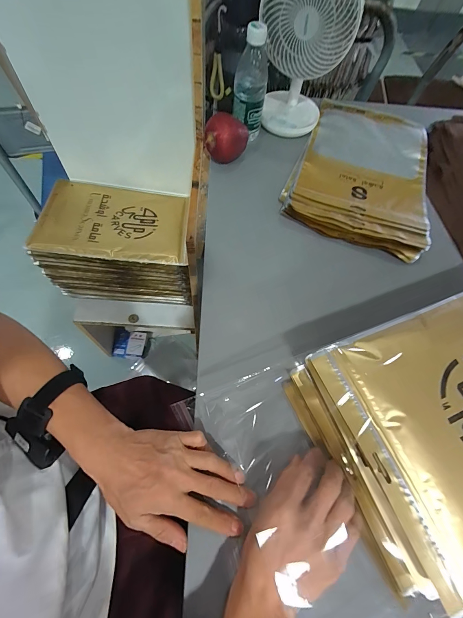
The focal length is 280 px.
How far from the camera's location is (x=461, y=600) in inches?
9.59

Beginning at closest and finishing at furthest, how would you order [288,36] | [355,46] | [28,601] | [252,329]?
[28,601] < [252,329] < [288,36] < [355,46]

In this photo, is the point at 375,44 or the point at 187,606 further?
the point at 375,44

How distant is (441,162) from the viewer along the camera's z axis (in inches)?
22.97

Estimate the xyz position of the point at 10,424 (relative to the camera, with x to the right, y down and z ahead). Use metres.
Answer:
(-0.269, 0.141, 0.345)

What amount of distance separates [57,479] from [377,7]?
3.565ft

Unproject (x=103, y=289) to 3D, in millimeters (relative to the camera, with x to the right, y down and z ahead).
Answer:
(-341, -53, 757)

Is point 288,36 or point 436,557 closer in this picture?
point 436,557

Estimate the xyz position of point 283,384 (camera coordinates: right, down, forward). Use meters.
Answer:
(0.070, 0.102, 0.380)

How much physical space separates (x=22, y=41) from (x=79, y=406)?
1.997 ft

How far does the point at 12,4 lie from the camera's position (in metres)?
0.382

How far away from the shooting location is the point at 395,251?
1.581 feet

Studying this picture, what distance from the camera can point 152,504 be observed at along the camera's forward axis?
291mm

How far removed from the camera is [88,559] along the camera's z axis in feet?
1.081

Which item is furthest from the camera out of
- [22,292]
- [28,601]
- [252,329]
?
[22,292]

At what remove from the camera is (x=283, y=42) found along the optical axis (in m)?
0.489

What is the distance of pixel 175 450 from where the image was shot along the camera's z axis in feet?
1.053

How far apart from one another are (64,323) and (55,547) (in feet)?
3.551

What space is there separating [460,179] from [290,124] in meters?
0.357

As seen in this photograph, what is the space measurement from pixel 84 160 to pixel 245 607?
110.4 centimetres

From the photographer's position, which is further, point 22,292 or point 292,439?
point 22,292

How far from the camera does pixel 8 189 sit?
1.411 metres

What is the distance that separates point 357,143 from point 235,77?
0.932ft
